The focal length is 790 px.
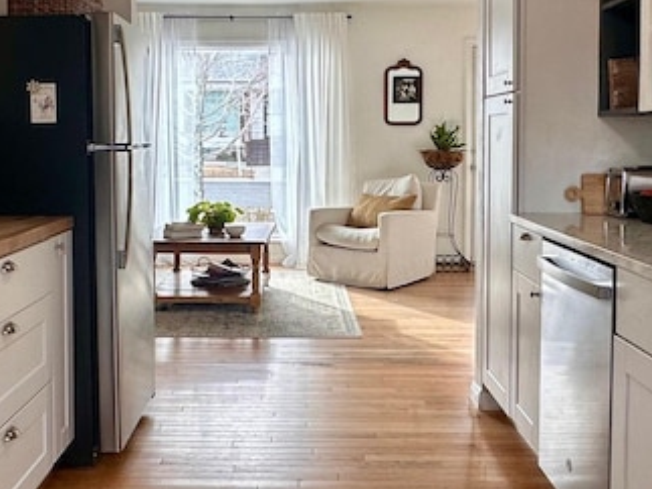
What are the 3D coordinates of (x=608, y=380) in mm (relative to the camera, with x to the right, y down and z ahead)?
(728, 345, 2113)

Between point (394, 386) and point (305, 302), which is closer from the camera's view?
point (394, 386)

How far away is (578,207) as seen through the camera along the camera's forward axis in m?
3.03

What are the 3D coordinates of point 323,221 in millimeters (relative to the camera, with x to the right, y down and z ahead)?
(-20, -199, 6528)

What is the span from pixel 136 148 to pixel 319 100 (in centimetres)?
416

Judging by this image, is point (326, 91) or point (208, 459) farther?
point (326, 91)

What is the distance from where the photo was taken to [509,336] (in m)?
3.11

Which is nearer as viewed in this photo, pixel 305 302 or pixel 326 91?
pixel 305 302

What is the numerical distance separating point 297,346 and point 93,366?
5.76ft

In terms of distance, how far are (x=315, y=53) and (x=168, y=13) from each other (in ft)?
4.61

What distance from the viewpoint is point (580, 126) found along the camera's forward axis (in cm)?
301

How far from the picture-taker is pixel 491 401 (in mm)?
3540

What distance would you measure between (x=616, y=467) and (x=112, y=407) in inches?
69.0

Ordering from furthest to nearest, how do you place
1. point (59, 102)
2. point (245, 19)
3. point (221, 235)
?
1. point (245, 19)
2. point (221, 235)
3. point (59, 102)

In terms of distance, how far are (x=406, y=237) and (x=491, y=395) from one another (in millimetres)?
2799

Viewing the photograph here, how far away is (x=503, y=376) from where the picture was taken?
3.21 metres

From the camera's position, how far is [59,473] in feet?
9.44

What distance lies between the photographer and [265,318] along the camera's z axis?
5164 millimetres

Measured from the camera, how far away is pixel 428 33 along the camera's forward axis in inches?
283

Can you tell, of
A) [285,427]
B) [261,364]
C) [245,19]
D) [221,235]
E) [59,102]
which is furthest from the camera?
[245,19]

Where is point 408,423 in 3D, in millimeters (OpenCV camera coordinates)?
(339, 728, 3377)

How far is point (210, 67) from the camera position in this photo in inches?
285

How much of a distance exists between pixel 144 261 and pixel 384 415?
1207 mm
